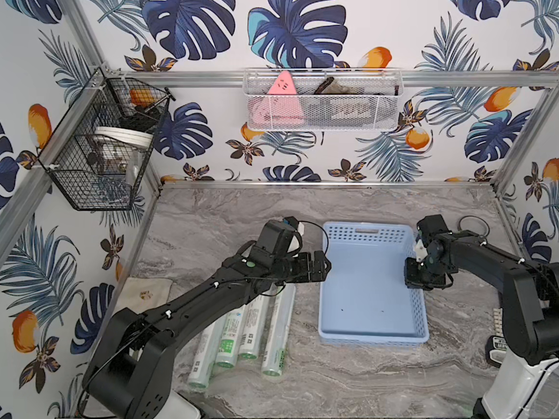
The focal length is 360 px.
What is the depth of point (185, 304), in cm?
51.5
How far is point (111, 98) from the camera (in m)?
0.946
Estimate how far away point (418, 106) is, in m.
1.040
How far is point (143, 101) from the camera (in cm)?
98.1
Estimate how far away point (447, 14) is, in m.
0.845
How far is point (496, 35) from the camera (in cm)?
88.4
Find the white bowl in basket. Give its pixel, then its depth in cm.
(135, 136), 81.4 cm
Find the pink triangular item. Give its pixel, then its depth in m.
(284, 83), 0.900 m
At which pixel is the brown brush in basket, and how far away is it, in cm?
(328, 86), 92.3 cm
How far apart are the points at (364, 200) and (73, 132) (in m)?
0.816
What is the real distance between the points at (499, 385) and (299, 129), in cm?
84.1
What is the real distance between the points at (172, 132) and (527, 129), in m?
1.071
